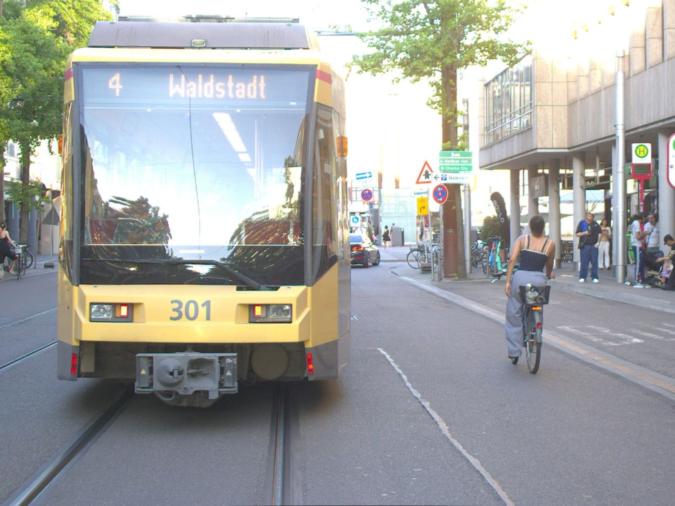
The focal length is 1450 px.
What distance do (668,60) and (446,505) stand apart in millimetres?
28591

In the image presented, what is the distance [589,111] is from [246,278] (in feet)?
114

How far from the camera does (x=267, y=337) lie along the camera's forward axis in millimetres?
10681

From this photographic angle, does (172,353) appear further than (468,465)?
Yes

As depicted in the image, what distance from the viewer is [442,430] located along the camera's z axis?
36.6 ft

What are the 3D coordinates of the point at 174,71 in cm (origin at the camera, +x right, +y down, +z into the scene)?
(-129, -142, 1138)

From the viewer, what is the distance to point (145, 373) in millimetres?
11752

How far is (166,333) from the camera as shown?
10613 mm

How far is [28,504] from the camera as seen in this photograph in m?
8.20

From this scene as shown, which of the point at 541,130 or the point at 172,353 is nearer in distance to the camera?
the point at 172,353

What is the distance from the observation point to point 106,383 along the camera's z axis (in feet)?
38.5

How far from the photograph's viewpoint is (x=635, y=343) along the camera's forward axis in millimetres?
19911

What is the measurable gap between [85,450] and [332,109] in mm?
3206

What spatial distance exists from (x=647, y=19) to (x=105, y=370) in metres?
27.8

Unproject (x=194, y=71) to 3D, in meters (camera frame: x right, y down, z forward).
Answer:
(-1.13, -1.42, 11.38)

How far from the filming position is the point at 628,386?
49.1 ft

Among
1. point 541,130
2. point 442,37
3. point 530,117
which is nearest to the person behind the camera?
point 442,37

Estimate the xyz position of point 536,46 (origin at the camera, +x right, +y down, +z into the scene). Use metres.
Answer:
(5.89, -6.07, 42.62)

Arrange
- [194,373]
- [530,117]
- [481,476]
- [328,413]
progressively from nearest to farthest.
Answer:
1. [481,476]
2. [194,373]
3. [328,413]
4. [530,117]

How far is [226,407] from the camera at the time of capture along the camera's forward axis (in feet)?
34.4

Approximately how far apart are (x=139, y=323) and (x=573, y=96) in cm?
3625

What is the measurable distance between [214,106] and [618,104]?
3036cm

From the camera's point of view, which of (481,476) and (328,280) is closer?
(481,476)
